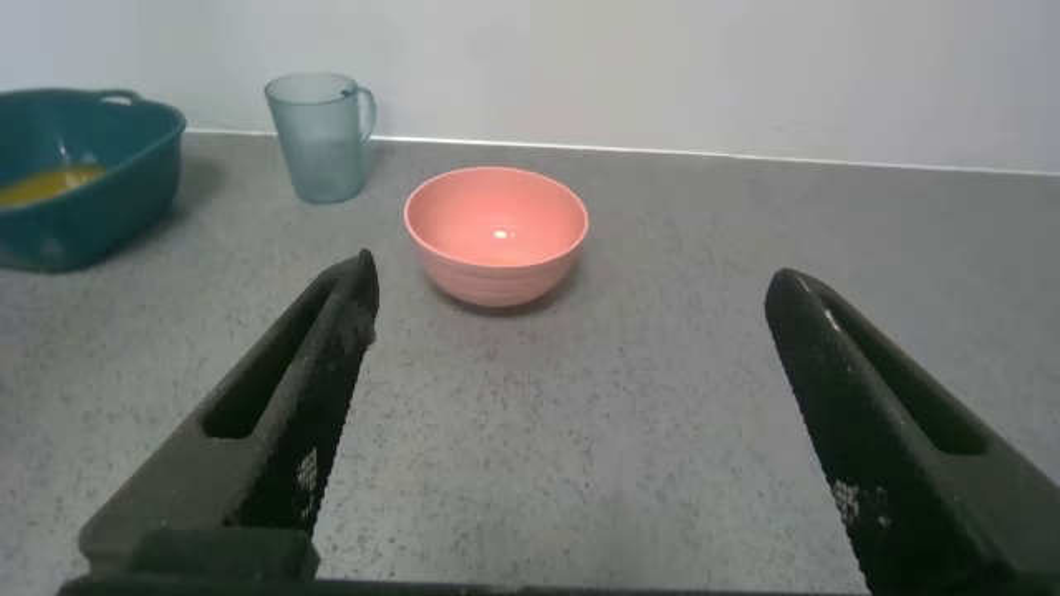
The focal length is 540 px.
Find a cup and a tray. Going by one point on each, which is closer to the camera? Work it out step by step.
Cup: pixel (323, 136), depth ≈ 51.0 cm
Tray: pixel (134, 182), depth ≈ 45.3 cm
Comparison: 45.3 < 51.0
Closer: tray
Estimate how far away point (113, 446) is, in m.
0.334
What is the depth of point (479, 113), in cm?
67.1
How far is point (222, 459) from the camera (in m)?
0.073
